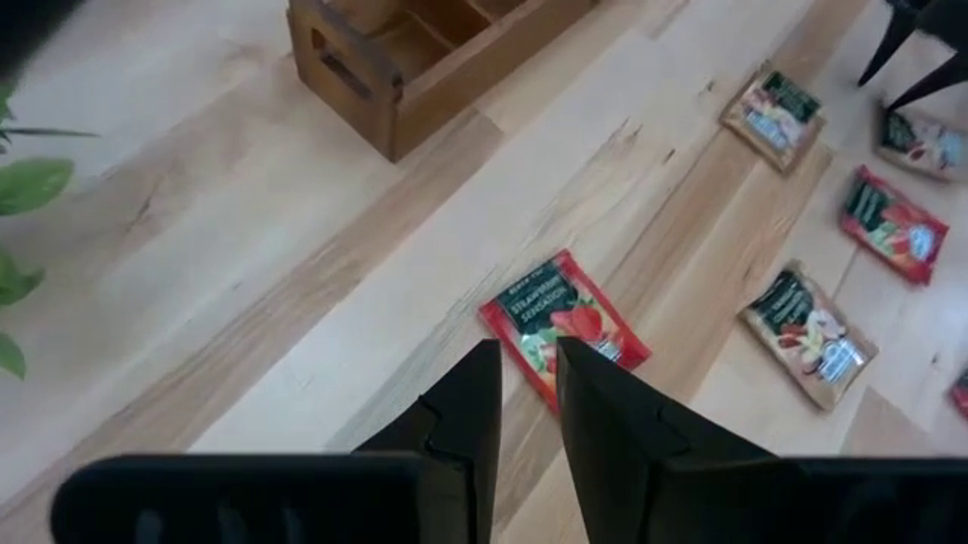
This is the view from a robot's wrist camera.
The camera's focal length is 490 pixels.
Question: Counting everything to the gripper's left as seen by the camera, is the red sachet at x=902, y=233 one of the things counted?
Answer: No

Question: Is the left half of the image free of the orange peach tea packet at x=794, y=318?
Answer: Yes

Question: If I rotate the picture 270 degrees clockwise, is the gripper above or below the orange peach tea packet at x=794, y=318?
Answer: Below

